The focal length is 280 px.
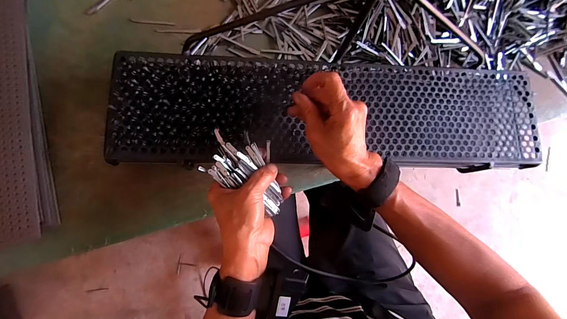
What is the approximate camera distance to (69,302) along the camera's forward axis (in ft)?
2.874

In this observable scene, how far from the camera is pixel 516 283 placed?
28.2 cm

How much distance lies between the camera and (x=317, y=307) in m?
0.387

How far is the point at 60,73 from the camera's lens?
42.0 cm

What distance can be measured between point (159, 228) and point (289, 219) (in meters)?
0.214

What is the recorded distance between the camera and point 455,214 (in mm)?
1039

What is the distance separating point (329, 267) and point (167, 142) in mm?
314

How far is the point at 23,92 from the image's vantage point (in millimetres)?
382

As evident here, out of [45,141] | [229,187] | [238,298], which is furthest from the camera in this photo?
[45,141]

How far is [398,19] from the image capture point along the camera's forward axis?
1.501 ft

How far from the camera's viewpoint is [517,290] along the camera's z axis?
10.78 inches

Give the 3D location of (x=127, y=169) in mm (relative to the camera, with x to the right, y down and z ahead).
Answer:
(-229, 15, 411)

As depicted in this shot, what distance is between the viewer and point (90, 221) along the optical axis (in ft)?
1.292

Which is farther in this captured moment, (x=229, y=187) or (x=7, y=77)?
(x=7, y=77)

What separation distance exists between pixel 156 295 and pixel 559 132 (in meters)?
1.590

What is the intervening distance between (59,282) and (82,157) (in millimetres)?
730

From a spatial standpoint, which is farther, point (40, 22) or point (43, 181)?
point (40, 22)

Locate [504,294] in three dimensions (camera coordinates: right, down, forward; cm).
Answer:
(21.5, 13.2, 27.2)

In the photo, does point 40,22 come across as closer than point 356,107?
No

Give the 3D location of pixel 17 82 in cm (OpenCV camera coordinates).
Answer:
(-36.6, -10.6, 38.4)

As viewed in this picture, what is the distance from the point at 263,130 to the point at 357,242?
250 millimetres

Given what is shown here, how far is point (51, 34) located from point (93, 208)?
27.3 centimetres

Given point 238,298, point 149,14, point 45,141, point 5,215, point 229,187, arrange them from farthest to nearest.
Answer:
point 149,14 > point 45,141 > point 5,215 > point 229,187 > point 238,298
